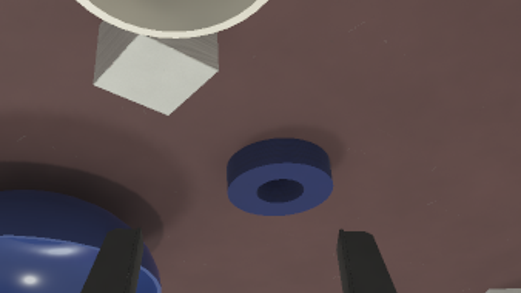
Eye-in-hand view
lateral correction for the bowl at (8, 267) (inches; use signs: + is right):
-8
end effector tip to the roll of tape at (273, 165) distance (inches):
10
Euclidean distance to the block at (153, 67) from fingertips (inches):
6
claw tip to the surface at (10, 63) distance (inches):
9
